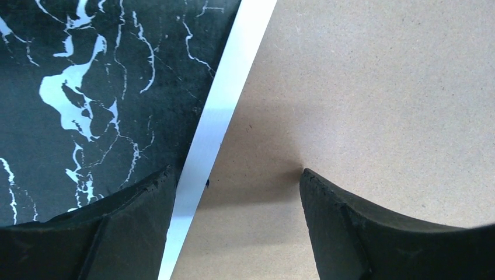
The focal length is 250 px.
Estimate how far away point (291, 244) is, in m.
0.18
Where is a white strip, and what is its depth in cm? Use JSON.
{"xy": [255, 11], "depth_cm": 12.6}
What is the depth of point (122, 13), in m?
0.12
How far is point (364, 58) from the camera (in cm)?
13.8
